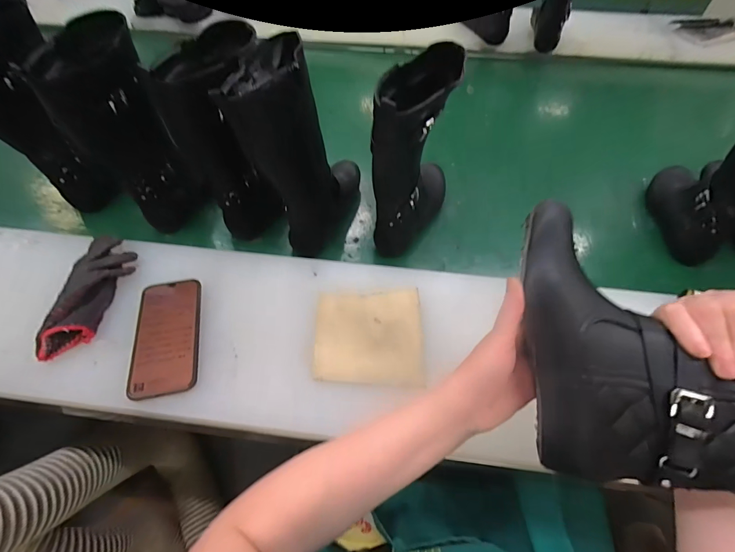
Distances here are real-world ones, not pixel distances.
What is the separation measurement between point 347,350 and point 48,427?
836mm

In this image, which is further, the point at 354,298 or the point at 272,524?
the point at 354,298

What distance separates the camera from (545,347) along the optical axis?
0.943 ft

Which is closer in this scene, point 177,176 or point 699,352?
point 699,352

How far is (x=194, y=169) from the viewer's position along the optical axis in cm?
56.5

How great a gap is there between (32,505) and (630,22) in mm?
1755

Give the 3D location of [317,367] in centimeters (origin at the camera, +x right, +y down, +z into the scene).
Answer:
(-6.2, 11.3, 45.1)

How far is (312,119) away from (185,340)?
0.334 metres

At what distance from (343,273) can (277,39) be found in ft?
1.022

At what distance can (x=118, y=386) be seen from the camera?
42.3cm

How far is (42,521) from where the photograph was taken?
0.548 meters

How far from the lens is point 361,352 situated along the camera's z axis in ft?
1.504

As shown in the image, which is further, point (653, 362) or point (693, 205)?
point (693, 205)

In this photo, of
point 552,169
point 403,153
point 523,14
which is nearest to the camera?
point 403,153

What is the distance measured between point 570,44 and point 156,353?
4.004 ft

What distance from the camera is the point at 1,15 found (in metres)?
0.496

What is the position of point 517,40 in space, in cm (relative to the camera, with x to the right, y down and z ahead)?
(44.2, -69.4, 108.1)

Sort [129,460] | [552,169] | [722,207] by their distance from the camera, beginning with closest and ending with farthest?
[722,207], [552,169], [129,460]

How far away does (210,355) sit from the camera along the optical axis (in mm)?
455

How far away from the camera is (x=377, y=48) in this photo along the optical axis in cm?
107.3

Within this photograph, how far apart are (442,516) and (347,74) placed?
109.2 cm

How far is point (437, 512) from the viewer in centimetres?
48.6

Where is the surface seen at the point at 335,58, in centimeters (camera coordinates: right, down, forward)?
(-9.1, -61.3, 103.3)
